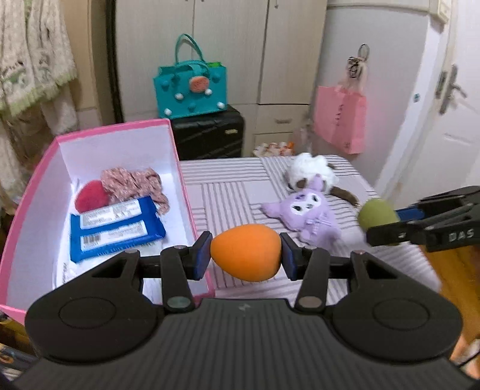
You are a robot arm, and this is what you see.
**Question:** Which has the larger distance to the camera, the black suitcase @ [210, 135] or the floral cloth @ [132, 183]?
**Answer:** black suitcase

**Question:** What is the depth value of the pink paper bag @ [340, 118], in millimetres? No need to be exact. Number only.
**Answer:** 929

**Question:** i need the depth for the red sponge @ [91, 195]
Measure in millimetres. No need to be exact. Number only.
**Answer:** 284

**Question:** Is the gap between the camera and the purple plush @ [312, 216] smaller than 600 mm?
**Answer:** Yes

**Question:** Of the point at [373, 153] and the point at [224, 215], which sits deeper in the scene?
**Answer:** point at [373, 153]

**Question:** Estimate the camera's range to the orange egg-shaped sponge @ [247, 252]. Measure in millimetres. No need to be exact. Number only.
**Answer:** 129

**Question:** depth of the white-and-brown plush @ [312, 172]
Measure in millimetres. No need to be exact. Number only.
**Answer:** 355

